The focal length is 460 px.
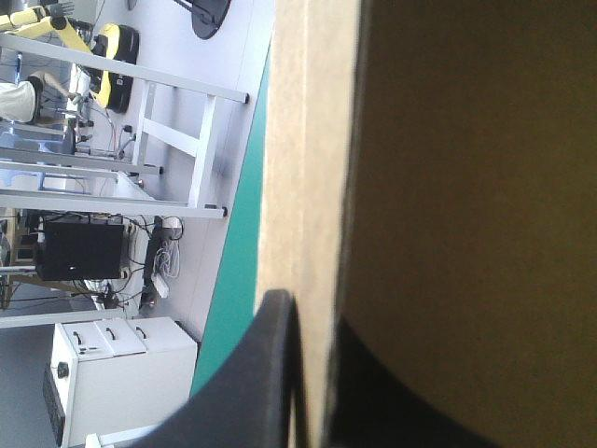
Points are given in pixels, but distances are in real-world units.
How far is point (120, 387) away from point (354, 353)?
197.9 cm

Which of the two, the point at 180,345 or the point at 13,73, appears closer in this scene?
the point at 180,345

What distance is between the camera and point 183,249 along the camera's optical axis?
2254 millimetres

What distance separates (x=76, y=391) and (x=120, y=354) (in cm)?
19.0

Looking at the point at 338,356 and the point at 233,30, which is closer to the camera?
the point at 338,356

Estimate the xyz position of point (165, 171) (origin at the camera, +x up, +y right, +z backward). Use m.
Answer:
(0.163, -0.707, -2.529)

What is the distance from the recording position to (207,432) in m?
0.062

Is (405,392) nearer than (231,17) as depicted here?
Yes

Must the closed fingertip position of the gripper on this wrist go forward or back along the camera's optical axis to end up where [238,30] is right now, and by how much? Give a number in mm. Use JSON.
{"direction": "forward", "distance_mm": 1930}

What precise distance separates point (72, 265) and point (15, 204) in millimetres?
998

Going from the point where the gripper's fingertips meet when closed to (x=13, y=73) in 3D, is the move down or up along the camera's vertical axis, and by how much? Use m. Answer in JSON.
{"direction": "up", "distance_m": 0.913}

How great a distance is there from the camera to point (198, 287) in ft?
6.946

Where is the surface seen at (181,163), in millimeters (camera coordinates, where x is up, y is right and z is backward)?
(193, -587, -2392)

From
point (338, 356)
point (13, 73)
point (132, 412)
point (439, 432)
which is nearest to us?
point (439, 432)

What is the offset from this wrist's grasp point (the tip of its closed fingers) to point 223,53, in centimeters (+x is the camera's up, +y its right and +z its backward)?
(71.2, -33.0, -201.6)

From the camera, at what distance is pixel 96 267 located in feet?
7.609

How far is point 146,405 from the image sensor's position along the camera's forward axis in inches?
73.82

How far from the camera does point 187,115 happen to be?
2338mm

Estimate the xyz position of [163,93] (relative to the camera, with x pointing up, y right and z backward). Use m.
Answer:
(0.602, -0.734, -2.598)

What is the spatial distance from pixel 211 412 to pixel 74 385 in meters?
1.931

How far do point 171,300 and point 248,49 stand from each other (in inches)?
49.78

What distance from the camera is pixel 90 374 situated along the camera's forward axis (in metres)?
1.733

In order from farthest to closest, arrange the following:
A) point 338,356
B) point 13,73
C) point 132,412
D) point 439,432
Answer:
1. point 13,73
2. point 132,412
3. point 338,356
4. point 439,432

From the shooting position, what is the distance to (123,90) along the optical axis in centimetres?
308.2

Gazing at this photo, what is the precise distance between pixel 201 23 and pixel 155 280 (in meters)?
1.312

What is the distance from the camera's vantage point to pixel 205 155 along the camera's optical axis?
1788mm

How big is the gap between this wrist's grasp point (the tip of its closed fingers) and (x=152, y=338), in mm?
2028
